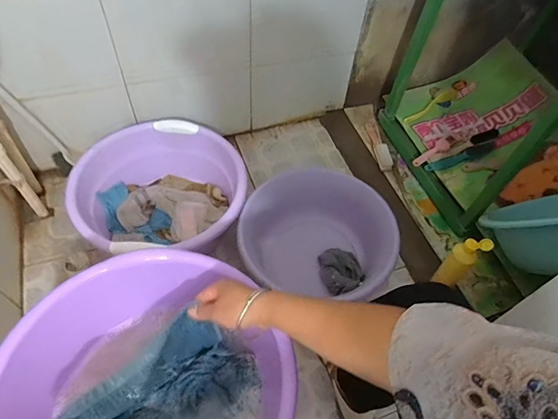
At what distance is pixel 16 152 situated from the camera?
0.986m

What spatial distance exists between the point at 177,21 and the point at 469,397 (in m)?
0.988

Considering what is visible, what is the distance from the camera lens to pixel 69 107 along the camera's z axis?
1.039m

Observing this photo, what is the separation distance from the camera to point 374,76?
50.02 inches

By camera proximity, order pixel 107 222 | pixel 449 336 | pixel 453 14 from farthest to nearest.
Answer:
pixel 453 14, pixel 107 222, pixel 449 336

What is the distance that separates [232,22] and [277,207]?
46.5cm

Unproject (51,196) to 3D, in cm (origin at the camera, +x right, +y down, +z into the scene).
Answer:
(-59.3, -3.4, 111.1)

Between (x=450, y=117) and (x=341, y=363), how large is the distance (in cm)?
102.5

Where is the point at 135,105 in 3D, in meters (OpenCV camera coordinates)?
(-0.371, -0.270, 1.095)

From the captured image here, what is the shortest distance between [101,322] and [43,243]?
15.64 inches

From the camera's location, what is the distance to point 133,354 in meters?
0.644

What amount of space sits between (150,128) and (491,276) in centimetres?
93.4

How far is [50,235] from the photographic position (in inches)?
40.78

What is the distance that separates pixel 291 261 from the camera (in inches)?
40.03

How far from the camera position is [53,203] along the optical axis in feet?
3.630

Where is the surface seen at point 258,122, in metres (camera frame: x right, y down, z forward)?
(-0.061, -0.266, 1.259)

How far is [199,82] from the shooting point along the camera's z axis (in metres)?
1.116

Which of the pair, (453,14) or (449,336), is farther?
(453,14)

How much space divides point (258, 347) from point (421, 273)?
571 millimetres

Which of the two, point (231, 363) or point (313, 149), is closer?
point (231, 363)

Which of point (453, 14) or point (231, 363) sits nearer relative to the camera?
point (231, 363)

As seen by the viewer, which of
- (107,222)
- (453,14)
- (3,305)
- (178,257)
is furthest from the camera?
(453,14)

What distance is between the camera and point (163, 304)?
0.686 metres
